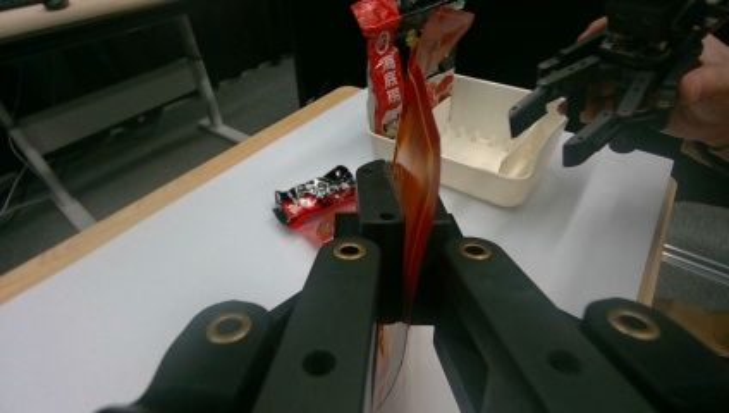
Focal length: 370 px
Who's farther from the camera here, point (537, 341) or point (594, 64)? point (594, 64)
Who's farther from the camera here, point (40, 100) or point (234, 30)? point (234, 30)
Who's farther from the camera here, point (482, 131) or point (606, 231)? point (482, 131)
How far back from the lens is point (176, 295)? 38 cm
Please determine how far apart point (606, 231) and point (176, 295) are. 47 cm
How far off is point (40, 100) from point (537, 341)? 209 cm
